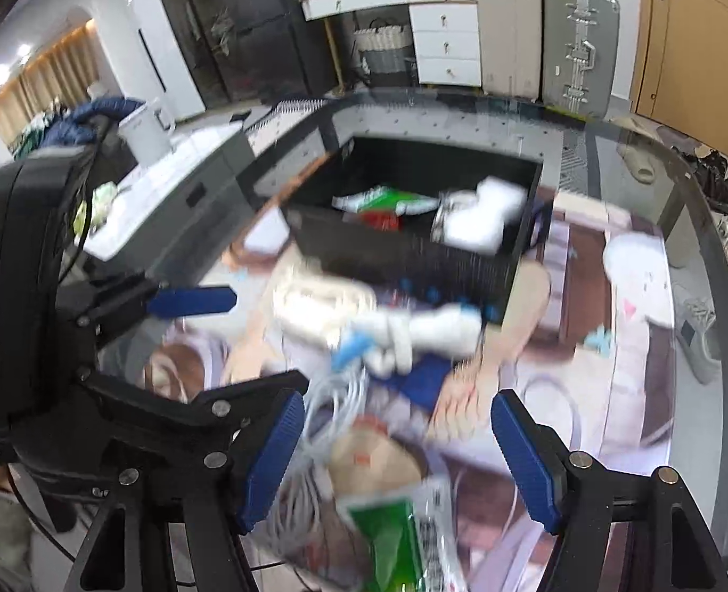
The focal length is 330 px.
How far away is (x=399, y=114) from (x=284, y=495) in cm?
66.1

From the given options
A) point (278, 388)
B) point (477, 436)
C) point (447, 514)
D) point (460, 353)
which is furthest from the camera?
point (460, 353)

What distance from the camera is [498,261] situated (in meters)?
0.169

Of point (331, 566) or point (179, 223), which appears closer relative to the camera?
point (331, 566)

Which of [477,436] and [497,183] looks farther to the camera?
[497,183]

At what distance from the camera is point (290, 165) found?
0.507 m

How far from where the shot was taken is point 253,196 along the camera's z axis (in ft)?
1.456

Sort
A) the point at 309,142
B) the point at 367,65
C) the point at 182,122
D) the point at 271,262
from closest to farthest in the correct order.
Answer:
the point at 271,262
the point at 309,142
the point at 367,65
the point at 182,122

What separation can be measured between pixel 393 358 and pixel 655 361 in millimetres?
203

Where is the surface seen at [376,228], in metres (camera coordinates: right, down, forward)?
(0.008, -0.042, 0.202)

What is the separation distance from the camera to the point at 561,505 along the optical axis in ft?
0.184

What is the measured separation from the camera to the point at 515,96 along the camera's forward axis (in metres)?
1.290

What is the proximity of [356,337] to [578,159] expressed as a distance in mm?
439

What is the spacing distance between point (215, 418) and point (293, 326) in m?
0.144

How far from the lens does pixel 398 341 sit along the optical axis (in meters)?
0.193

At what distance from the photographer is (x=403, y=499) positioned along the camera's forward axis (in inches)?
6.36

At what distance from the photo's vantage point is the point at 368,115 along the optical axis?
2.021ft

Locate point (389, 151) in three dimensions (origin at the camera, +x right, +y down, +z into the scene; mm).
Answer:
(21, -137, 288)

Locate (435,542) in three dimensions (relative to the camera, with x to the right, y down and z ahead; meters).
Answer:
(0.037, 0.141, 0.145)

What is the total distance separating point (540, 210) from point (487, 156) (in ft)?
0.212

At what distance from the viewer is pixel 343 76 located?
181.4cm

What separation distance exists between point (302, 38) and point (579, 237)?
2.082 metres

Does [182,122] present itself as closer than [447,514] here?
No
